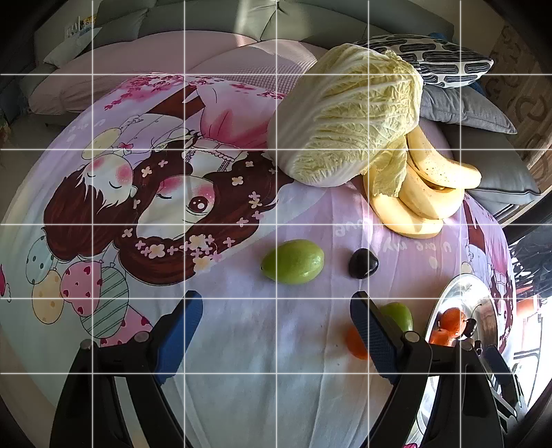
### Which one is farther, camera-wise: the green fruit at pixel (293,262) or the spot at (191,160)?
the spot at (191,160)

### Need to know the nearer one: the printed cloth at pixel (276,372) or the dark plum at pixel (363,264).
the printed cloth

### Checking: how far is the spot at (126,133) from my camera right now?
about 21.5 cm

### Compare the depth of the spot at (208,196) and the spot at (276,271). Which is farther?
the spot at (208,196)

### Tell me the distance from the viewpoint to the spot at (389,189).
about 16.5 cm

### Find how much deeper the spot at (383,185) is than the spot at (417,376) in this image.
about 12.1 cm

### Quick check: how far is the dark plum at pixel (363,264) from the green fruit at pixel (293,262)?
about 7.4 cm

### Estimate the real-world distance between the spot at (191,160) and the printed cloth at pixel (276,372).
about 23.7 cm

